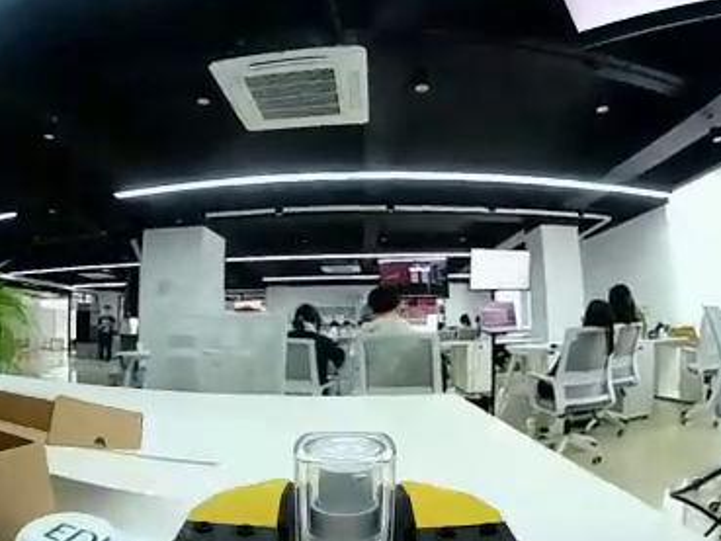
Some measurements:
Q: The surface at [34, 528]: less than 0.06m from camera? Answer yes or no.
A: no
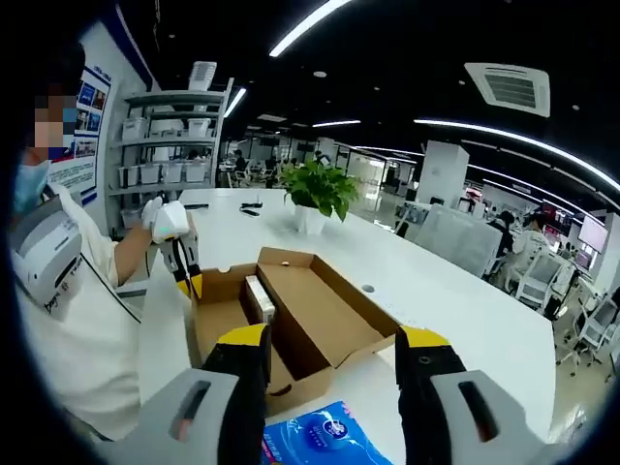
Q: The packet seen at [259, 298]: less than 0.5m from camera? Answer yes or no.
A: yes
